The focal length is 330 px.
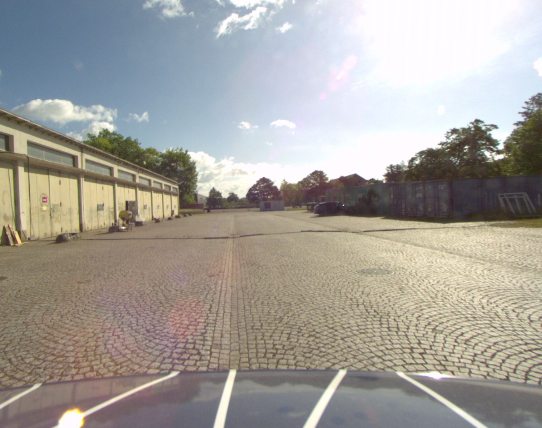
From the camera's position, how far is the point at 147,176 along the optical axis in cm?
3447

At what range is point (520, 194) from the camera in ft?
73.1

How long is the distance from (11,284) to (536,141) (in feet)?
176

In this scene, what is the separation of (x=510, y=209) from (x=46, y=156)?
2765cm

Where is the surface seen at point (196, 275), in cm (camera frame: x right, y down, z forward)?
(-184, 148, 763)

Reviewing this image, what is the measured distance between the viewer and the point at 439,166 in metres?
57.2

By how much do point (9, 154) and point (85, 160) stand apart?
694cm

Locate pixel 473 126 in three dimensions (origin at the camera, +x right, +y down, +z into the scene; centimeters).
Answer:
(3089, -1360, 5450)

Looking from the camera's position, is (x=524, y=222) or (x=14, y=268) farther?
(x=524, y=222)

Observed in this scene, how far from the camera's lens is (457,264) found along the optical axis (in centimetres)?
846

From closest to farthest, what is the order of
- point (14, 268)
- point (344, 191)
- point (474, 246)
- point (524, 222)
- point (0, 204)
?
point (14, 268), point (474, 246), point (0, 204), point (524, 222), point (344, 191)

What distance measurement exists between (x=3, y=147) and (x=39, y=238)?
15.2 feet

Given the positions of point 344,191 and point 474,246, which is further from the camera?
point 344,191

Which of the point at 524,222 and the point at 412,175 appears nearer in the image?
the point at 524,222

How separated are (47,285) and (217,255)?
5.33 metres

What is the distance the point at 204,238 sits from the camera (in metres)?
16.3

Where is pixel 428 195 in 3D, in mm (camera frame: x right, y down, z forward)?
(10675, -1330, 24095)

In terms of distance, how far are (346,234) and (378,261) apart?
25.1ft

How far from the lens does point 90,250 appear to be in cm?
1175

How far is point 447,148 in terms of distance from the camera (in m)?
56.6

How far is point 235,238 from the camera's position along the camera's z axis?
16654 mm

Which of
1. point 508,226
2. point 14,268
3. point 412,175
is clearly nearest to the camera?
point 14,268

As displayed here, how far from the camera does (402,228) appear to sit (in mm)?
18236
